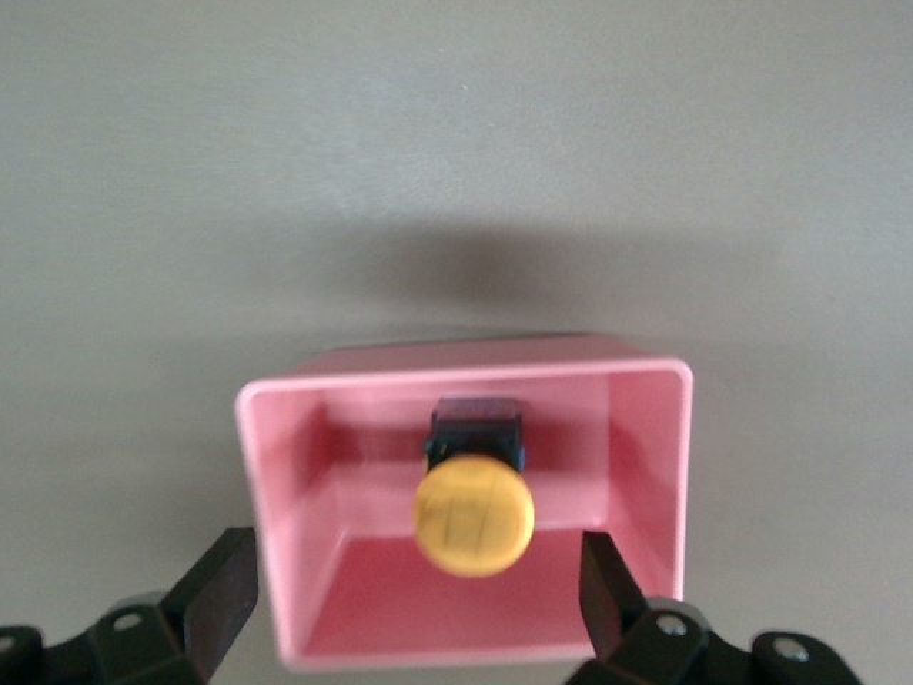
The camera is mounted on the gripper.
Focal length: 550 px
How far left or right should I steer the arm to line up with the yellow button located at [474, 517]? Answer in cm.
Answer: Close to 1.5 centimetres to the right.
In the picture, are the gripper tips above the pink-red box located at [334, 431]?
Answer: No.
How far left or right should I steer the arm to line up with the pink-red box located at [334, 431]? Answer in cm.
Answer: Close to 4.5 centimetres to the left.
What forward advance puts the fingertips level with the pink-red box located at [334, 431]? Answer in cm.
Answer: It's 8.9 centimetres.
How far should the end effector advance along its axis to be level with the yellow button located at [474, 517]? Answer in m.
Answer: Roughly 0.010 metres ahead of the tips.
